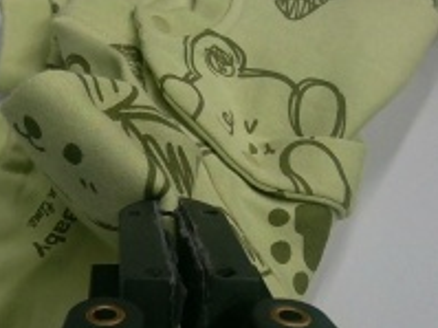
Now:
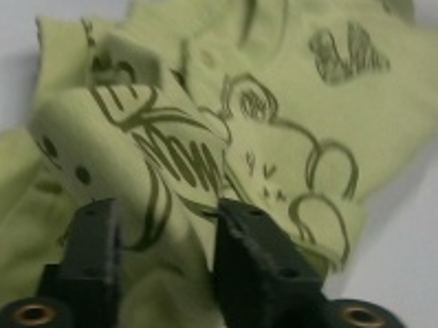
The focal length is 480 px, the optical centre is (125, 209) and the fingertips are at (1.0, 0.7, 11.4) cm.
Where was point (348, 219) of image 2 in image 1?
[344, 159]
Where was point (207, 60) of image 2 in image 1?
[162, 25]
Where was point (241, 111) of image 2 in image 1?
[208, 68]
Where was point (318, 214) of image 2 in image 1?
[310, 161]
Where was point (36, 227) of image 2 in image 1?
[5, 208]
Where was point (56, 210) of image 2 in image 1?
[26, 189]
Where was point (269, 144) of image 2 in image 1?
[245, 97]
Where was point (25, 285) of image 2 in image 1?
out of view
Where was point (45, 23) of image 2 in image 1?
out of view
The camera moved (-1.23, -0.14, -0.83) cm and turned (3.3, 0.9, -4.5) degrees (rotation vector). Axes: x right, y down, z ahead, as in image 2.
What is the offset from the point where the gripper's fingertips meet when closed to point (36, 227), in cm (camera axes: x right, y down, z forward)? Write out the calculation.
Match in image 1: (5, 208)
Lens distortion: small
Without the rotation = (5, 208) rotated by (-3.3, -0.9, 4.5) degrees = (-4, 226)
Shift in x = -4 - 36 = -40 px
Pixels from centre = -4 - 125 = -129 px
Depth = (focal length * move right - pixels from centre * move ahead) / shift = (480 * (-1.23) - (-129) * (-0.83)) / (-40) = (-590.4 - 107.07) / (-40) = -697.47 / (-40) = 17.4 cm
Right of the camera = (x - centre x) * depth / focal length = (36 - 125) * 17.4 / 480 = -3.2 cm
Down from the camera = (y - centre y) * depth / focal length = (227 - 209) * 17.4 / 480 = 0.7 cm
Offset = (right, down, depth) - fingertips = (-3.2, 0.7, 17.4) - (1.0, 0.7, 11.4) = (-4.2, 0.0, 6.0) cm
Would closing now pinch that exact spot? no
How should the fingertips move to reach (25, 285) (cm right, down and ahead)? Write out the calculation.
Match in image 1: out of view, so can't triangulate
Depth by eye: about 15.5 cm
Right of the camera = (x - centre x) * depth / focal length = (25 - 125) * 15.5 / 480 = -3.2 cm
Down from the camera = (y - centre y) * depth / focal length = (285 - 209) * 15.5 / 480 = 2.5 cm
Offset = (right, down, depth) - fingertips = (-3.2, 2.5, 15.5) - (1.0, 0.7, 11.4) = (-4.2, 1.8, 4.1) cm
Would closing now pinch that exact spot? no
